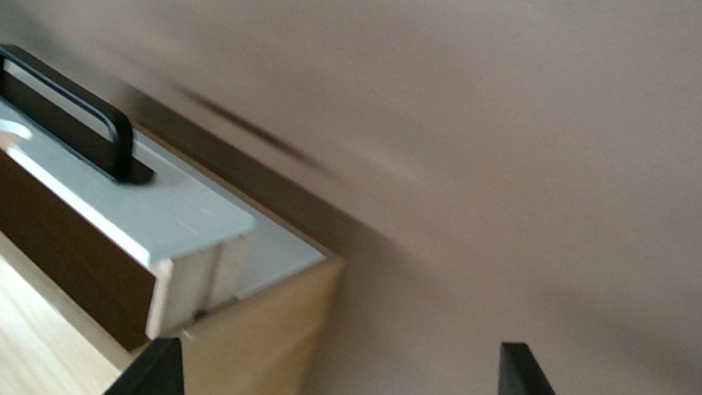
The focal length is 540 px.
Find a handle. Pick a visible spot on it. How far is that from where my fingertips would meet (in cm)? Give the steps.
Where the fingertips would meet: pixel (345, 352), depth ≈ 16.4 cm
Handle: pixel (113, 157), depth ≈ 34.0 cm
Forward = object depth − fingertip depth = 34.0 − 16.4 = 17.6 cm
Right of the fingertips ≈ -15.9 cm
Down from the fingertips ≈ -5.9 cm
Straight-line distance = √(forward² + right² + down²) = √(17.6² + (-15.9)² + (-5.9)²) = 24.4 cm
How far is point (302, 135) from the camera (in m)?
0.44
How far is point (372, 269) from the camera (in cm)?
42.6
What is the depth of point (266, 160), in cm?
46.6
